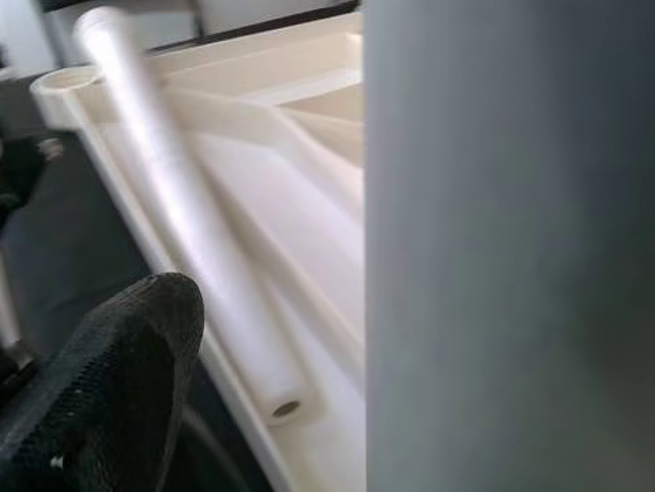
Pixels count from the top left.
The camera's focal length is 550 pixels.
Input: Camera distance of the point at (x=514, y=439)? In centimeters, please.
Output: 6.3 cm
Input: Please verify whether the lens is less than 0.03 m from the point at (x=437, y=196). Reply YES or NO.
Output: NO
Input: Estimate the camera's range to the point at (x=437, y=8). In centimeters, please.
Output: 4.5 cm
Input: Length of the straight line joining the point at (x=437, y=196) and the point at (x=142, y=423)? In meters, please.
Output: 0.046 m
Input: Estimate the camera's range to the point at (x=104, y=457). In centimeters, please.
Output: 6.4 cm
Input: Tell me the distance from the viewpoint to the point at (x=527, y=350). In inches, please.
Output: 2.2 in
